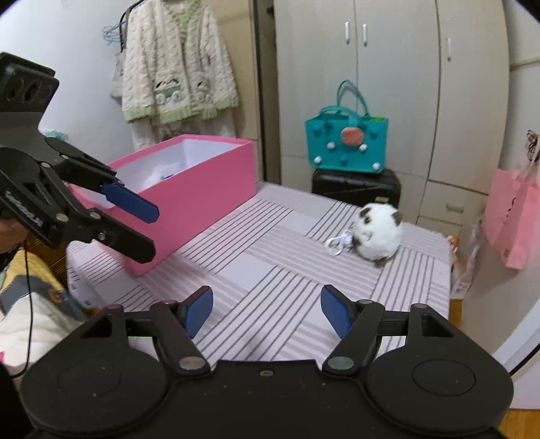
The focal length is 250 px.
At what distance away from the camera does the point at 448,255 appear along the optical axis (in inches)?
12.23

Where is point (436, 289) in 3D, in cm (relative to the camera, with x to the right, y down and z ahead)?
(21.6, 7.1, 25.9)

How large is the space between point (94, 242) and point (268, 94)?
3.413 ft

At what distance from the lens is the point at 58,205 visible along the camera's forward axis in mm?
99

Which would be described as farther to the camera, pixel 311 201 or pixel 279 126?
pixel 279 126

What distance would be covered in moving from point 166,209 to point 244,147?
175mm

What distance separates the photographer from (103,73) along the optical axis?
1.02 m

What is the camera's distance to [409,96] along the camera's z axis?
29.81 inches

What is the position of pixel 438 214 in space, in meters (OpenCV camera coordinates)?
(0.794, -0.088, 0.956)

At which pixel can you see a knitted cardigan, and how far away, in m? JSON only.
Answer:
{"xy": [179, 64], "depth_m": 0.835}

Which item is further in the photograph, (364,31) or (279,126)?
(279,126)

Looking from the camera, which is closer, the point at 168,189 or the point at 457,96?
the point at 168,189

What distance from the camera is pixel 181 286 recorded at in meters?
0.29

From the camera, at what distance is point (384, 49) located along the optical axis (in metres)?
0.69

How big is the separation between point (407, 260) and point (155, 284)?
33.7cm

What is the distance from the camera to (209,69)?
0.97 m

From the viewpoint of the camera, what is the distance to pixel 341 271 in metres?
0.30

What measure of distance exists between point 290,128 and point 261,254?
0.87m
